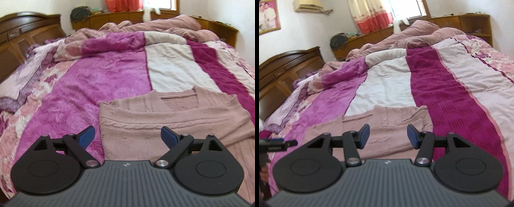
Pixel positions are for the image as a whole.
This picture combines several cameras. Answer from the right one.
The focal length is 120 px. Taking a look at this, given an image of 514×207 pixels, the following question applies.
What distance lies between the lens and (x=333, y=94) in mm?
706

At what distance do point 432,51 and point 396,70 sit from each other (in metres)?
0.23

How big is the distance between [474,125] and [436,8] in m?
2.91

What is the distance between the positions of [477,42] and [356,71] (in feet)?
2.93

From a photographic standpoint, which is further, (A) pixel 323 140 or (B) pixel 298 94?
(B) pixel 298 94

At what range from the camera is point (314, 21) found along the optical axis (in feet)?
5.82

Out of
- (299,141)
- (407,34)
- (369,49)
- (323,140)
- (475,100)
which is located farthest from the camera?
(369,49)

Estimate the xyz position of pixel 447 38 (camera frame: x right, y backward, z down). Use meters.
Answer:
(0.465, -0.762, -0.469)

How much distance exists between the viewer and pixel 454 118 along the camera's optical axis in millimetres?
266

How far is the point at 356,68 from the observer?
2.627 ft

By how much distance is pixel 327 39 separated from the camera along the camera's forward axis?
7.260 ft

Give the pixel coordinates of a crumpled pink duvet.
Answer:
(418, 35)

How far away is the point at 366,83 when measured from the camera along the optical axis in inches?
25.14

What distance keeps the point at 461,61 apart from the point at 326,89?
3.014ft

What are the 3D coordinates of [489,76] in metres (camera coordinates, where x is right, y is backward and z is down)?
(0.381, -0.321, -0.080)

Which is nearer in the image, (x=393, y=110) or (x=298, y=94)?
(x=393, y=110)

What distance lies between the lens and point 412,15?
2239 mm

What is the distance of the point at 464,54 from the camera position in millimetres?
532
